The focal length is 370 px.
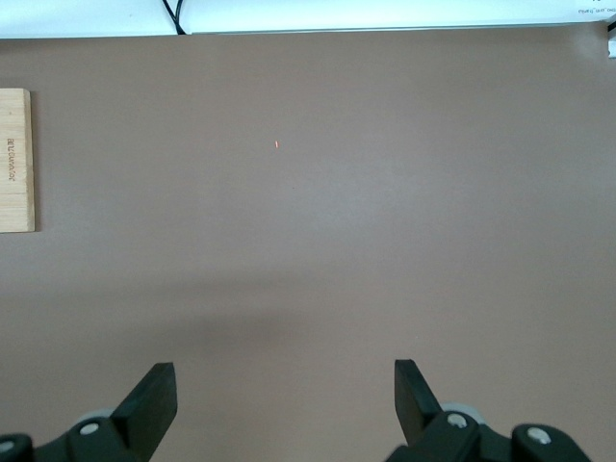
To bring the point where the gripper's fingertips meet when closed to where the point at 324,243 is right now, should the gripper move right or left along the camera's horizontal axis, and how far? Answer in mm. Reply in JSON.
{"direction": "right", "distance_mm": 35}

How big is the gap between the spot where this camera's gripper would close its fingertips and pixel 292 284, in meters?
0.475

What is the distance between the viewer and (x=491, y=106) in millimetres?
644

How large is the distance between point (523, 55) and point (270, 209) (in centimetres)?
51.6

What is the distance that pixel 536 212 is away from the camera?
64.7cm

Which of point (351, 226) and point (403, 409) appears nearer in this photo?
point (403, 409)

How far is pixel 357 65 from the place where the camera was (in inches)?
25.12

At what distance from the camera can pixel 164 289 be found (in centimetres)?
63.2

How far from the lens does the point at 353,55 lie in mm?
638

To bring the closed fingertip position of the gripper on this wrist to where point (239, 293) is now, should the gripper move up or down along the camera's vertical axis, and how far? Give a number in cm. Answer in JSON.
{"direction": "down", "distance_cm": 4.3}

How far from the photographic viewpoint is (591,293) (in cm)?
65.0

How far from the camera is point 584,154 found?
2.126 ft

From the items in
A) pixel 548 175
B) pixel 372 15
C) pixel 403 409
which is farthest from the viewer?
pixel 548 175

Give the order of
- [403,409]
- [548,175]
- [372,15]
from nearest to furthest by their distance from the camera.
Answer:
1. [403,409]
2. [372,15]
3. [548,175]

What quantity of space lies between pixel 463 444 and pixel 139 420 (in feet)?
0.317

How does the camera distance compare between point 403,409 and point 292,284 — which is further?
point 292,284

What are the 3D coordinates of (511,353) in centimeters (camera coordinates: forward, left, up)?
(64.7, -35.2, -21.2)

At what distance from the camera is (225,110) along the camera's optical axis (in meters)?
0.633

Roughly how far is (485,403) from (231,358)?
44.9 cm

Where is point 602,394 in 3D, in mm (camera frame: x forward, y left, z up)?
(651, -514, -285)

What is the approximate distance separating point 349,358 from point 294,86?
0.477m

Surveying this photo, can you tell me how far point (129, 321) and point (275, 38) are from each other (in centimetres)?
54.6

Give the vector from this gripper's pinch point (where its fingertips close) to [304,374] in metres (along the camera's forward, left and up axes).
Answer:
(0.474, -0.001, -0.185)

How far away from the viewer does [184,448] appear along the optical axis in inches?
24.88

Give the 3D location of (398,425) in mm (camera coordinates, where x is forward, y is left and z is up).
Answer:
(642, -154, -336)

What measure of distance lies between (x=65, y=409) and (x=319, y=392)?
432 mm

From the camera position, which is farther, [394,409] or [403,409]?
[394,409]
